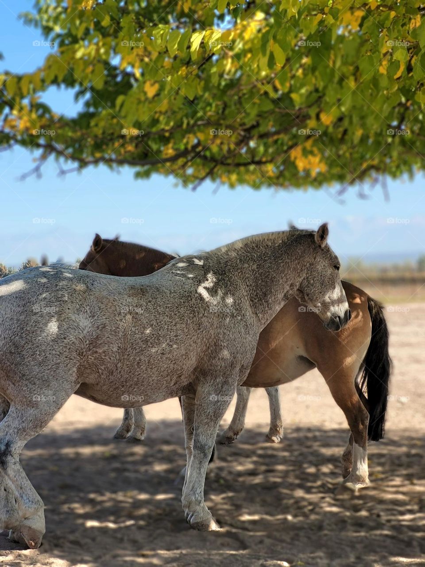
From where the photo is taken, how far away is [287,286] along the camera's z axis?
3.88 metres

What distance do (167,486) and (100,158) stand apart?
5210 mm

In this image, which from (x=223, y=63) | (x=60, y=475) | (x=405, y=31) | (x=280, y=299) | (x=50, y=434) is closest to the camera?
(x=280, y=299)

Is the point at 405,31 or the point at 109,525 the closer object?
the point at 405,31

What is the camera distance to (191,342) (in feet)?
11.3

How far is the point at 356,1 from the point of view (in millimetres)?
4656

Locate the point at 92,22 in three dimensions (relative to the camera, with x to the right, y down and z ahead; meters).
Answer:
(-1.40, -3.05, 6.96)

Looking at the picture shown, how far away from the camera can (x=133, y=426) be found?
451cm

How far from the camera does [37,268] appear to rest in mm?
3453

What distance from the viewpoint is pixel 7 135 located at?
326 inches

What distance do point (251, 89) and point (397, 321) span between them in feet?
64.0

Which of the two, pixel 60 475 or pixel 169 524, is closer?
pixel 169 524

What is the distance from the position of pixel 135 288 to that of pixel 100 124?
17.9 feet

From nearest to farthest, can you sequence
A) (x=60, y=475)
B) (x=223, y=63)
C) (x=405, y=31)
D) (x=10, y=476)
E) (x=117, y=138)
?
(x=10, y=476) → (x=405, y=31) → (x=223, y=63) → (x=117, y=138) → (x=60, y=475)

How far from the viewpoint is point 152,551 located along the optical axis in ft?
22.7

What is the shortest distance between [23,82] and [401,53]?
16.6 ft

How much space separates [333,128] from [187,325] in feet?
19.1

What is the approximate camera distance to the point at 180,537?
7.48 metres

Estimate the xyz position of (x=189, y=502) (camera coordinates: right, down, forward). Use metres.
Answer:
(-0.14, 1.31, 3.56)

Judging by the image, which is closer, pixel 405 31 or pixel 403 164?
pixel 405 31

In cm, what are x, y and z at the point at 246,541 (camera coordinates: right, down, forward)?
(41, 308, 714)

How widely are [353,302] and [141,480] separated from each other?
5.95 metres

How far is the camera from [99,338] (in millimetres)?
3217
